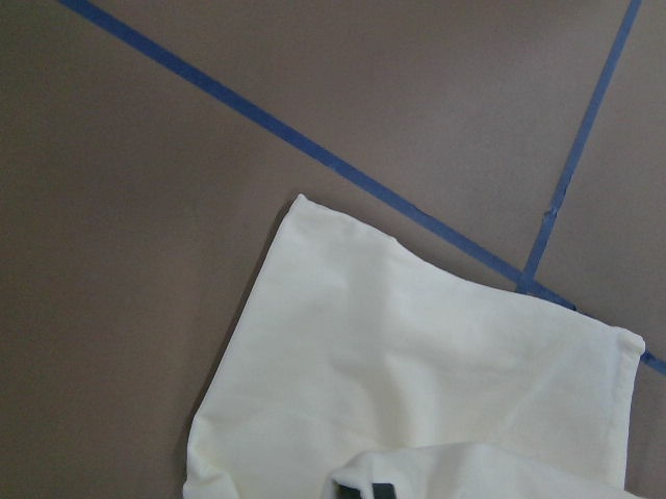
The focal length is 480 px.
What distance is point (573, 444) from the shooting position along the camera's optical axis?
0.354m

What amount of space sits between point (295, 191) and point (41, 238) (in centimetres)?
15.2

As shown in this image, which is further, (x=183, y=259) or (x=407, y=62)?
(x=407, y=62)

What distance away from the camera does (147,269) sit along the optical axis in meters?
0.290

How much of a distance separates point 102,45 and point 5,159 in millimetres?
89

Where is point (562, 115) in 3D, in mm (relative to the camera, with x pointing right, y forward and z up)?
(181, 383, 108)

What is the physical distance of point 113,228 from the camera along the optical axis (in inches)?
11.33

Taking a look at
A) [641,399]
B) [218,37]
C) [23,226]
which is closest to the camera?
[23,226]

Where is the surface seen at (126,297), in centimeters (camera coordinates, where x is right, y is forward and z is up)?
(-12.2, 28.6, -2.7)

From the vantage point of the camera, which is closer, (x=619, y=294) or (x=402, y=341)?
(x=402, y=341)

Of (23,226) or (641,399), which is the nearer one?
(23,226)

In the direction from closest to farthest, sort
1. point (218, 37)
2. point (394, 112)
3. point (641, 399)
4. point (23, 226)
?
point (23, 226)
point (218, 37)
point (394, 112)
point (641, 399)

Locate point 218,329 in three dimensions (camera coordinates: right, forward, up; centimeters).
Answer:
(-7.1, 29.8, -4.7)

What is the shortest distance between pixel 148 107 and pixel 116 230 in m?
0.079

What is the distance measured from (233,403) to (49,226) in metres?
0.150

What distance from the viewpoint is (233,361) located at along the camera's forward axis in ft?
0.973

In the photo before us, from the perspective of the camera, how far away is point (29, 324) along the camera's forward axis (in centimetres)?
27.1

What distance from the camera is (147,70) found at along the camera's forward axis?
11.84 inches

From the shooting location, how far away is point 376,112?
0.339 metres

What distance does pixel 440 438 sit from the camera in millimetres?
326

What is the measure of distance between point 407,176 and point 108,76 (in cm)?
20.2

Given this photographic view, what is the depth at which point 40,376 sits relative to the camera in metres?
0.270

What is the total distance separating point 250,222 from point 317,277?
5.6 cm
